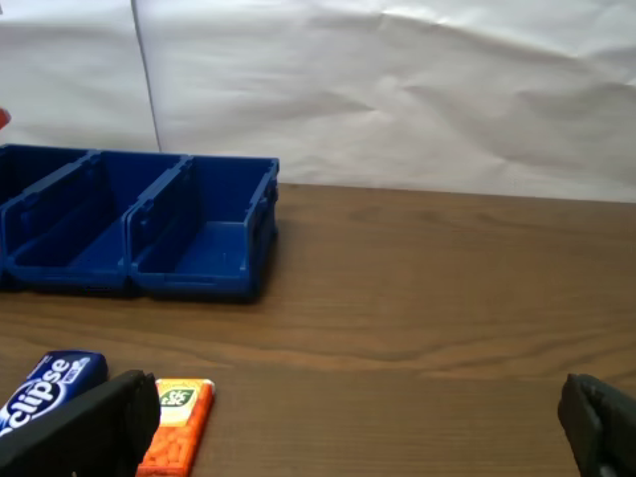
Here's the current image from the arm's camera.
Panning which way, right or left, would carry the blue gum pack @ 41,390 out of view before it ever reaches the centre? right
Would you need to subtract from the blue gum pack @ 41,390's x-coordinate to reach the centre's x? no
